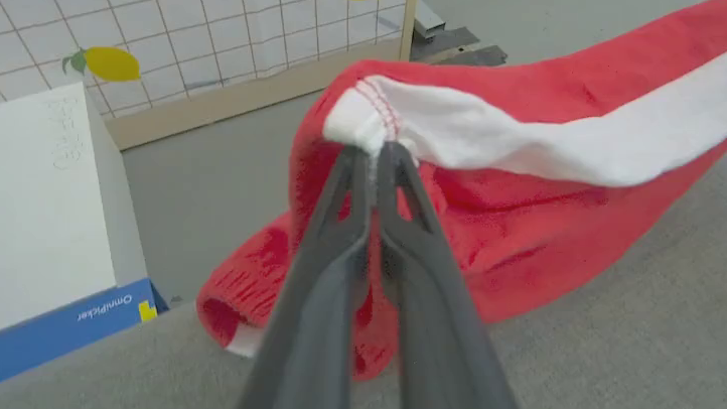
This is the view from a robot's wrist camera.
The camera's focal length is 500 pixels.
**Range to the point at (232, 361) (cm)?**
Roughly 21.2 cm from the viewpoint.

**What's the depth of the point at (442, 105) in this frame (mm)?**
120 mm or so.

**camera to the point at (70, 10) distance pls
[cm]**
Close to 49.8 cm.

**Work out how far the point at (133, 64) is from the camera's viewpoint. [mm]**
The camera is 587 mm from the point at (133, 64).

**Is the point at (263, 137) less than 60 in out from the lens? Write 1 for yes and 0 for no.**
1

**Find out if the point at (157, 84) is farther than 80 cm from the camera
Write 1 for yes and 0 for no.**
0

